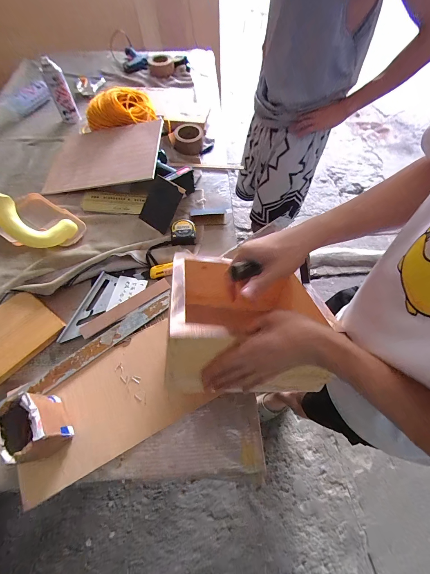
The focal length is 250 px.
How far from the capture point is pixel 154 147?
2.659 ft

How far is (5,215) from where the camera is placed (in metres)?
0.558

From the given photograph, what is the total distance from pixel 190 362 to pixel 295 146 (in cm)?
77.0

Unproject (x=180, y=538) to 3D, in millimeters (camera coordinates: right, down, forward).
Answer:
(-132, 953, 939)

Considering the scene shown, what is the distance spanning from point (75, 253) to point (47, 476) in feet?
1.538

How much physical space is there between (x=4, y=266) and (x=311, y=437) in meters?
1.289

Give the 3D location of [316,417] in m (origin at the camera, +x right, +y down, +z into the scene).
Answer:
(0.245, 0.316, 0.601)

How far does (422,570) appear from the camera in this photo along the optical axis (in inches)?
36.46

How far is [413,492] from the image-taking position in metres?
1.016

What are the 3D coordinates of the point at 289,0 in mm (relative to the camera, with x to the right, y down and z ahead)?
(193, -740, 641)

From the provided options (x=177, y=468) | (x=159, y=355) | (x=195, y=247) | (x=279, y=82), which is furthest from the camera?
(x=279, y=82)

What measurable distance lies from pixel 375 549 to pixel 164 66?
2.244 m

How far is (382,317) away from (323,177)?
2.147 meters

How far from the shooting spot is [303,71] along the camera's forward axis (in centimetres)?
70.9

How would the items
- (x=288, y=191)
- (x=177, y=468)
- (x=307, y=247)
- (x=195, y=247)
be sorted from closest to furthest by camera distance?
(x=307, y=247)
(x=177, y=468)
(x=195, y=247)
(x=288, y=191)

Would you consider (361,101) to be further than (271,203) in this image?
No

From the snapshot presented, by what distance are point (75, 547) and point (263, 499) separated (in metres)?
0.727

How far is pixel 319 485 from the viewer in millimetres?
1028

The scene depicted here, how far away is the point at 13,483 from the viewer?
1.382ft

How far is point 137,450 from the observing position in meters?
0.443

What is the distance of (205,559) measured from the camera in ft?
3.012

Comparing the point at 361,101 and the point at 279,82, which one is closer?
the point at 361,101
